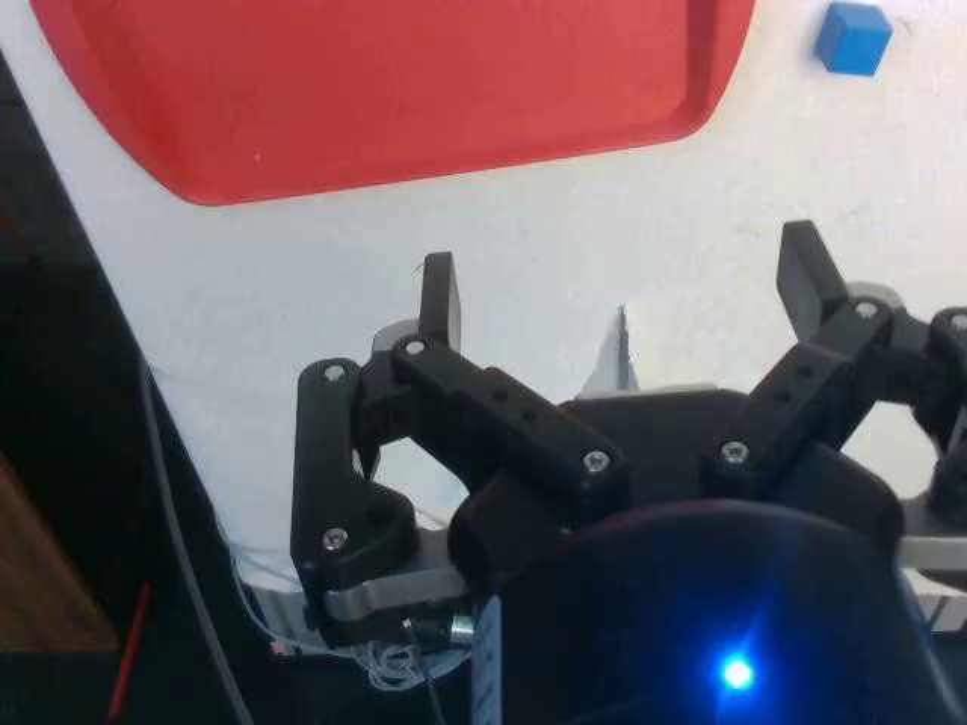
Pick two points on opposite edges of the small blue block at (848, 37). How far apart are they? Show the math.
Physical size ≈ 3.9 cm
Opposite edges: (820, 28), (884, 49)
Apparent size = √((884 - 820)² + (49 - 28)²) = 67 px
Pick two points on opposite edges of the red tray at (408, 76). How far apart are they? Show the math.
Physical size ≈ 37.1 cm
Opposite edges: (86, 102), (716, 102)
Apparent size = 716 - 86 = 630 px
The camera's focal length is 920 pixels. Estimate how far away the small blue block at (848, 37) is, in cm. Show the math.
Depth = focal length · physical size / apparent size = 920 · 3.9 / 67 = 53.6 cm
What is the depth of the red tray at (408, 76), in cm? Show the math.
Depth = focal length · physical size / apparent size = 920 · 37.1 / 630 = 54.2 cm
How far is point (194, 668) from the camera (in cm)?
120.1
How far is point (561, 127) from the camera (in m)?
0.585
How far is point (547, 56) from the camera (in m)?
0.551
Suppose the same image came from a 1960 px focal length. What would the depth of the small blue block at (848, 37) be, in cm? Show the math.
Depth = focal length · physical size / apparent size = 1960 · 3.9 / 67 = 114.1 cm
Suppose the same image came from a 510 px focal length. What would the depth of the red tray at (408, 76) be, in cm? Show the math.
Depth = focal length · physical size / apparent size = 510 · 37.1 / 630 = 30.0 cm
